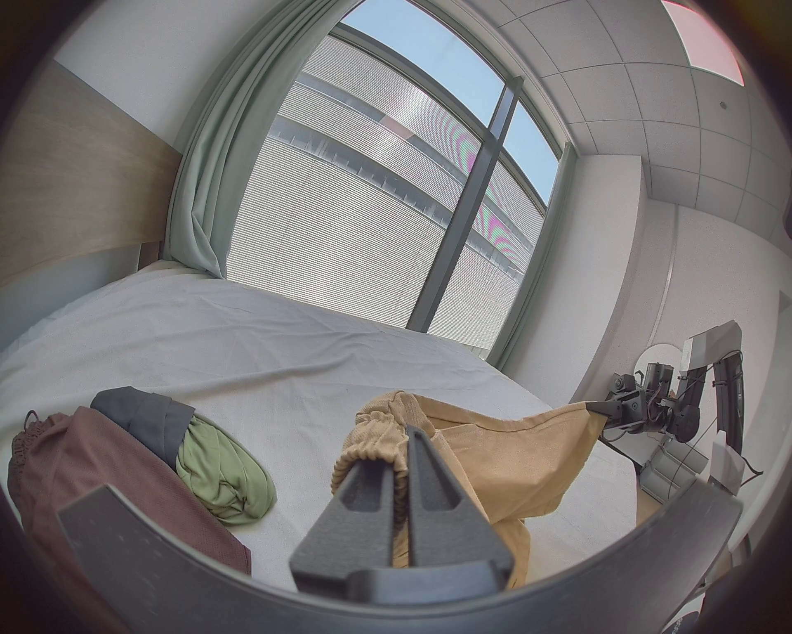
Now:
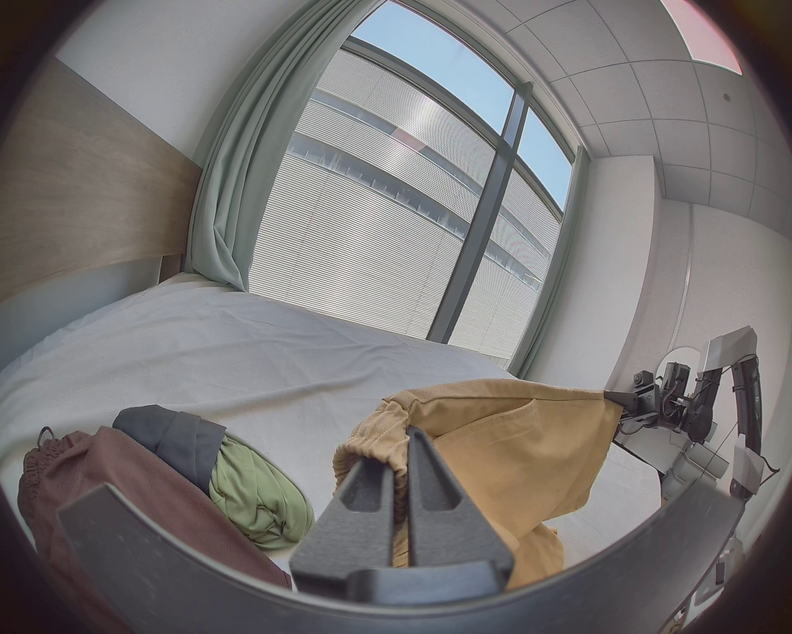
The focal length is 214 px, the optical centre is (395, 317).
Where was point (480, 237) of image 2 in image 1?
[461, 227]
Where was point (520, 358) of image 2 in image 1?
[499, 349]
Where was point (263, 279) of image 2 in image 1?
[240, 266]
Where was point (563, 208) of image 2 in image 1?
[547, 203]
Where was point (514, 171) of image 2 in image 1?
[499, 164]
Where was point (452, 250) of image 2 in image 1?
[436, 240]
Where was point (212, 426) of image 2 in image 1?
[182, 407]
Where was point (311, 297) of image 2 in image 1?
[289, 284]
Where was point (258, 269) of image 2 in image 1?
[235, 256]
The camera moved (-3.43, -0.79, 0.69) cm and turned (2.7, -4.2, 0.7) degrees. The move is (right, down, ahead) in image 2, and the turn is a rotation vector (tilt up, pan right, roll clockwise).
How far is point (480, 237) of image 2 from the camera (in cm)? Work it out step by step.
In image 1: (461, 227)
Lens distortion: small
Without the rotation = (461, 227) rotated by (-2.7, 4.2, -0.7) degrees = (476, 236)
Shift in x = 476 − 480 = -4 px, too small to triangulate
Depth ≈ 140.1 cm
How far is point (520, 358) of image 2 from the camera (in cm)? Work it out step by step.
In image 1: (499, 349)
Lens distortion: too large to triangulate
Depth ≈ 182.3 cm
